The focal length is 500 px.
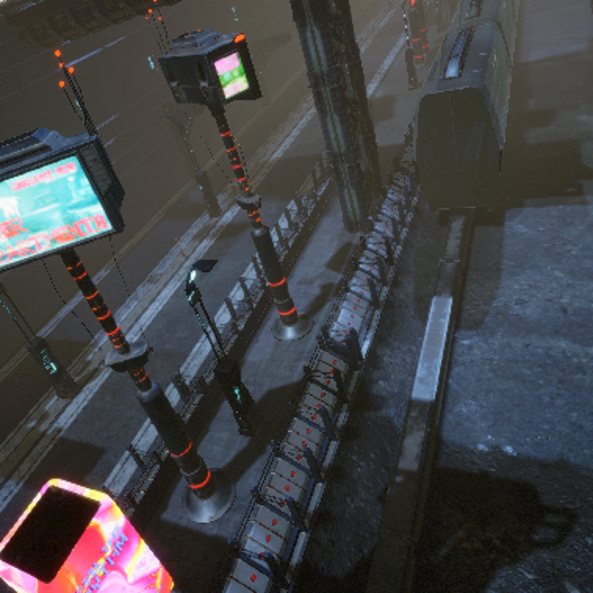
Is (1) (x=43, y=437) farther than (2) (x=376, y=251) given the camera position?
No

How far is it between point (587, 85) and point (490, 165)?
14859 mm

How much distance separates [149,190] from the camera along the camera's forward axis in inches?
1089

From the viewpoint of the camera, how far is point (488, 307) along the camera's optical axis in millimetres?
17393

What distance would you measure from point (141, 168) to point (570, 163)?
20.7 m

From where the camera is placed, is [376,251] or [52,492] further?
[376,251]

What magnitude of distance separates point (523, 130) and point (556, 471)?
63.5ft

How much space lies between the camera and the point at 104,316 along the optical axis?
9.21 m

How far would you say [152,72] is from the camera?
2748cm

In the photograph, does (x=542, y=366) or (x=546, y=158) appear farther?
(x=546, y=158)

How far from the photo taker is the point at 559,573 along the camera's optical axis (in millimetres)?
11206

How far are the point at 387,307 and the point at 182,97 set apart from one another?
9.30 m

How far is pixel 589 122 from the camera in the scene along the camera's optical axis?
83.5 feet

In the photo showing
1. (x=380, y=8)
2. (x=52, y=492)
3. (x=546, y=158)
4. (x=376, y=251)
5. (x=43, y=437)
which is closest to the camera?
(x=52, y=492)

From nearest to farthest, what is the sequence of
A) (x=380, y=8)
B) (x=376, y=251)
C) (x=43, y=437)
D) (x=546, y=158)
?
(x=43, y=437)
(x=376, y=251)
(x=546, y=158)
(x=380, y=8)

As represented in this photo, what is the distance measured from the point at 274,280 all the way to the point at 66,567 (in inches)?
371

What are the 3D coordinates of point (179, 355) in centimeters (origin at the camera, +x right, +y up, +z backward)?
(-422, -206, -1746)

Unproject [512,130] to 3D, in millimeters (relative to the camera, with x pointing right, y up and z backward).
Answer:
(10847, 8620, -26911)

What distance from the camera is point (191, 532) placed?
1222 cm

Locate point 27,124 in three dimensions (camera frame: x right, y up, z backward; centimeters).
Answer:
(-1188, 759, -2013)

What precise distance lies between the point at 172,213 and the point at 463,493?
20.4 metres

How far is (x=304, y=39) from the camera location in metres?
16.4

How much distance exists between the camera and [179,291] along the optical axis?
2077 cm
